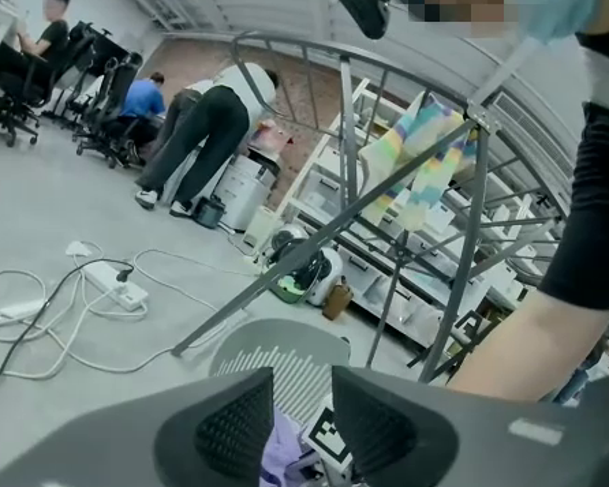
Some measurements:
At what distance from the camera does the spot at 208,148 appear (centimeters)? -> 143.8 centimeters
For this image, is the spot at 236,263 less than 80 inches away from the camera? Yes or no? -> yes
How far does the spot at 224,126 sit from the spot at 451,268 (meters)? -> 2.111 meters
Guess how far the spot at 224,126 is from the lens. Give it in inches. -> 54.6 inches
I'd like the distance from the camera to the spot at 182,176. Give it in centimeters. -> 168.9 centimeters
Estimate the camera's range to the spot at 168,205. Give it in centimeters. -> 164.8 centimeters
